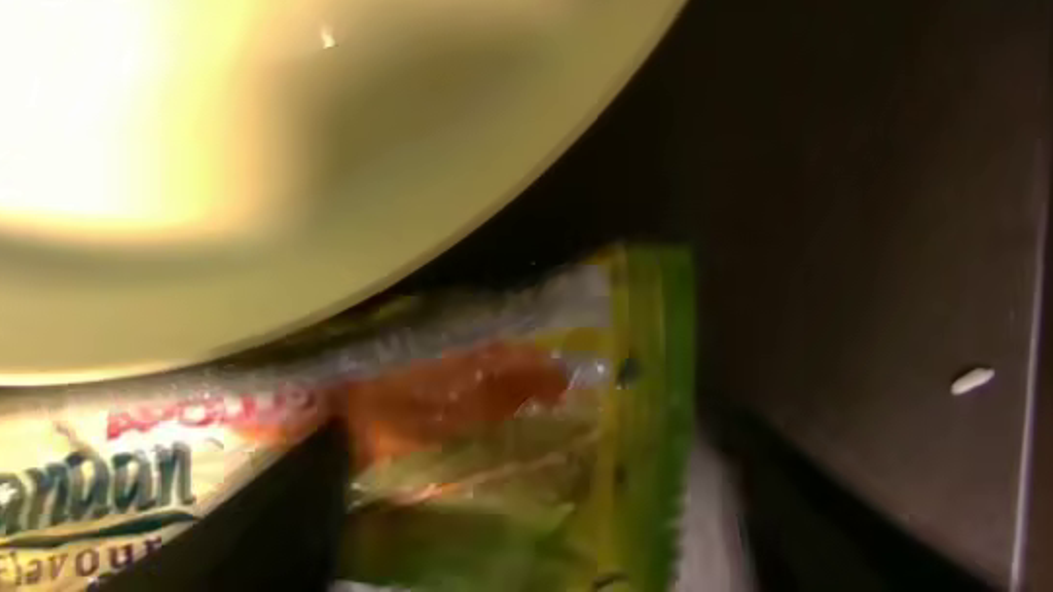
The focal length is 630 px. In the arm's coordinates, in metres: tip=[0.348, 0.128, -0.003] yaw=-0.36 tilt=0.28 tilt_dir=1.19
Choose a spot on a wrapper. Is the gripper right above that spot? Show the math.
Wrapper: at (507, 396)
Going straight down, the gripper lands at: (528, 470)
Offset right in the picture ≈ -0.004 m
Offset up in the picture ≈ 0.018 m
Picture right, in the arm's axes = (cos(yaw), sin(yaw)) = (cos(-0.36), sin(-0.36)) = (0.936, -0.352)
Picture up, in the arm's axes = (-sin(yaw), cos(yaw)) = (0.352, 0.936)
Move = offset right × picture right + offset up × picture up = -0.004 × (0.936, -0.352) + 0.018 × (0.352, 0.936) = (0.003, 0.018) m
Target = tip + move = (0.348, 0.128) + (0.003, 0.018) = (0.351, 0.146) m
Length of the move = √(0.003² + 0.018²) = 0.018 m
Lined up (within 0.02 m)? 0.018 < 0.02, so yes
